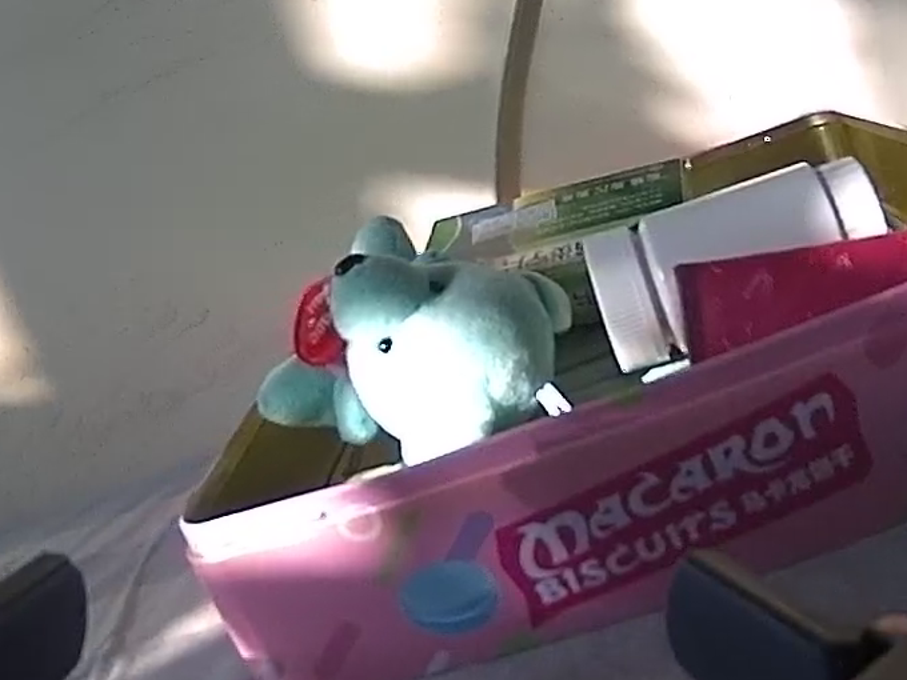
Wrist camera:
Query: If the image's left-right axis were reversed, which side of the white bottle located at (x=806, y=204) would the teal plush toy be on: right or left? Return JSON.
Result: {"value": "right"}
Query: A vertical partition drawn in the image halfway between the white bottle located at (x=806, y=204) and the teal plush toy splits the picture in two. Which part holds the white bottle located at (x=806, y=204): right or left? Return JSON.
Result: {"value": "right"}
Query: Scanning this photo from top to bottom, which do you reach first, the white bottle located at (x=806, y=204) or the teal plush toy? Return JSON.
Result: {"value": "the white bottle"}
